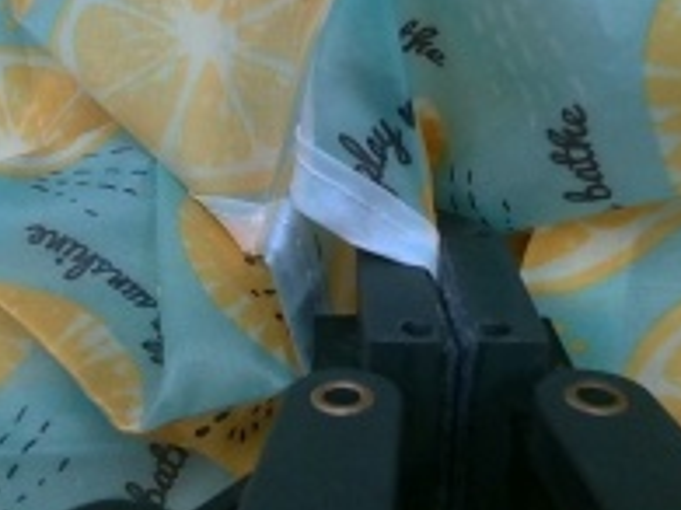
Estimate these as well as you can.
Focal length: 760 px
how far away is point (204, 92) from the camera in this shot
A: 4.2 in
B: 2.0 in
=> A
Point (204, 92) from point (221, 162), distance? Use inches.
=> 0.4 in.
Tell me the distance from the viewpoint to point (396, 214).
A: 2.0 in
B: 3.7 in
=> B
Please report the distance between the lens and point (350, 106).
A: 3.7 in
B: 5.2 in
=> A
